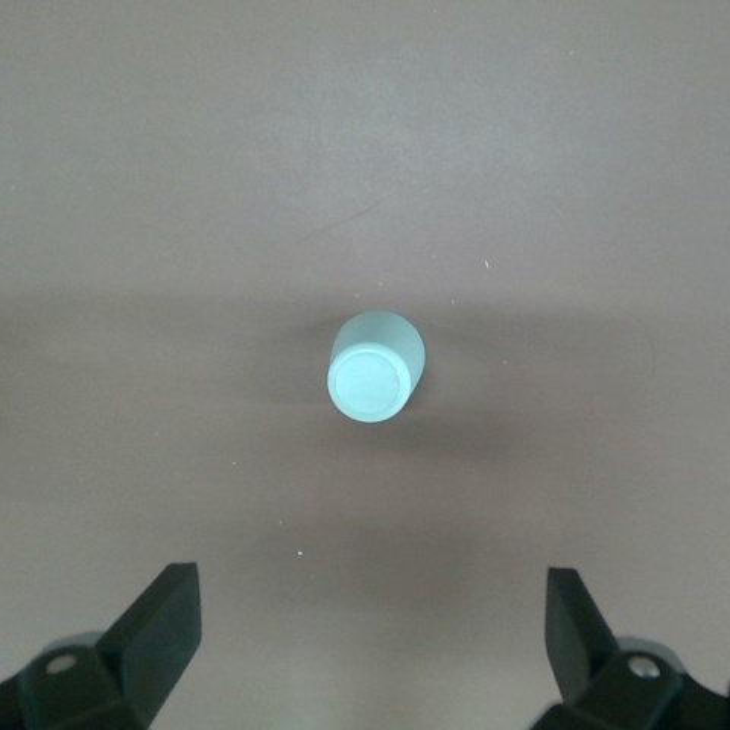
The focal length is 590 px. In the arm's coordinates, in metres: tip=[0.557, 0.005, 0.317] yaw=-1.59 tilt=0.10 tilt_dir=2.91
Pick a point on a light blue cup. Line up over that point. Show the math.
Light blue cup: pixel (377, 349)
Where the gripper would land: (405, 379)
Error right in the image: about -0.018 m
Error up in the image: about 0.022 m
Image right, in the arm's axes = (cos(yaw), sin(yaw)) = (cos(-1.59), sin(-1.59)) = (-0.019, -1.000)
Image up, in the arm's axes = (-sin(yaw), cos(yaw)) = (1.000, -0.019)
Move = error right * image right + error up * image up = -0.018 * (-0.019, -1.000) + 0.022 * (1.000, -0.019) = (0.022, 0.018) m
Target = tip + move = (0.557, 0.005) + (0.022, 0.018) = (0.579, 0.023) m
Distance to move = sqrt(0.022^2 + 0.018^2) = 0.028 m
Lined up before moving (within 0.02 m)? 0.028 >= 0.02, so no
